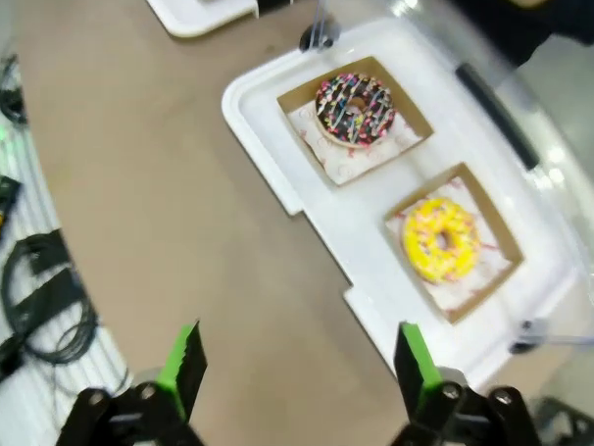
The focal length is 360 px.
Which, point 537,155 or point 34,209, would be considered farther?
point 34,209

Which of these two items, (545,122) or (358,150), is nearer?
(545,122)

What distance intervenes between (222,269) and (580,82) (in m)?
2.402

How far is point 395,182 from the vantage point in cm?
40.0

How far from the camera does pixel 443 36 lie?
0.773ft

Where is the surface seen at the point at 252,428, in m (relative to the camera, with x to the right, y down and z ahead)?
(-0.048, 0.225, 0.342)

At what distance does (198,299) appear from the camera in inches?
14.64

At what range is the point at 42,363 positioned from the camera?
46.5 cm

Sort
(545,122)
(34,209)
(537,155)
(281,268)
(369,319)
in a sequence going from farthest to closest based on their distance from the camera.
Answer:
(34,209), (281,268), (369,319), (545,122), (537,155)

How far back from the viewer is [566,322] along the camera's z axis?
0.361 m

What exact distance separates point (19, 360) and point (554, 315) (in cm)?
84.0

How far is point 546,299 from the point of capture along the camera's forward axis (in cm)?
36.7

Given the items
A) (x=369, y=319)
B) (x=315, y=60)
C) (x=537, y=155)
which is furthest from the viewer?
(x=315, y=60)

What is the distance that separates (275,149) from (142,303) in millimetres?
232

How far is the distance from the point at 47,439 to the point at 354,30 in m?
0.832

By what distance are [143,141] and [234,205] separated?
0.148 meters

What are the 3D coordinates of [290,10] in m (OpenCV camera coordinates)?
(-0.008, -0.314, 0.459)

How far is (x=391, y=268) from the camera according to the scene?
377mm

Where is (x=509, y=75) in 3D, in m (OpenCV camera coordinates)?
(0.176, -0.123, 0.240)

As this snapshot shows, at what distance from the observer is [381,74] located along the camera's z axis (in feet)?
1.329

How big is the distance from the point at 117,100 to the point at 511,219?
0.543 m

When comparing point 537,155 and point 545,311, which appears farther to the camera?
point 545,311

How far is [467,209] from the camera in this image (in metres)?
0.385
